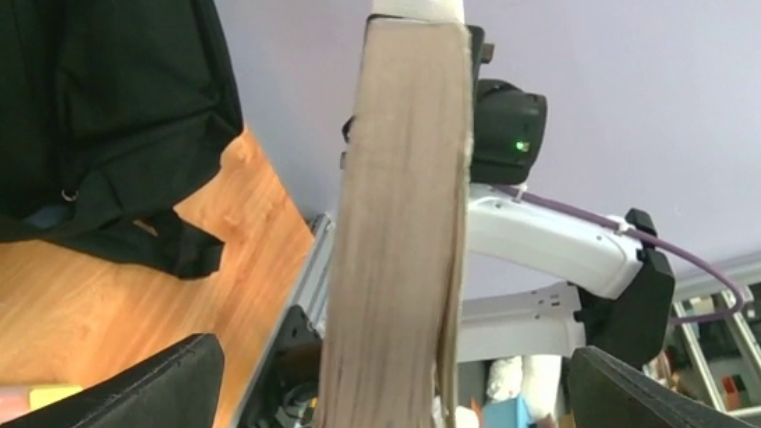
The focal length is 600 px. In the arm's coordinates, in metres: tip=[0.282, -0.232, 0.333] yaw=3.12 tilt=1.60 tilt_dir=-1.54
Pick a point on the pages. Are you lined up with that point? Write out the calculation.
Pages: pixel (400, 248)
Where the gripper would land if lowered straight down: (356, 354)
Offset right in the picture ≈ -0.014 m, after correcting for the viewing angle (in raw pixels, the point is right of the landing spot)
Offset up in the picture ≈ 0.016 m
Picture right, in the arm's axes = (cos(yaw), sin(yaw)) = (cos(3.12), sin(3.12)) = (-1.000, 0.022)
Picture up, in the arm's axes = (-sin(yaw), cos(yaw)) = (-0.022, -1.000)
Move = offset right × picture right + offset up × picture up = -0.014 × (-1.000, 0.022) + 0.016 × (-0.022, -1.000) = (0.014, -0.016) m
Goal = tip + move = (0.282, -0.232) + (0.014, -0.016) = (0.296, -0.248) m
Length of the move = √(0.014² + (-0.016)²) = 0.021 m
Lined up (within 0.02 m)? 0.021 ≥ 0.02, so no
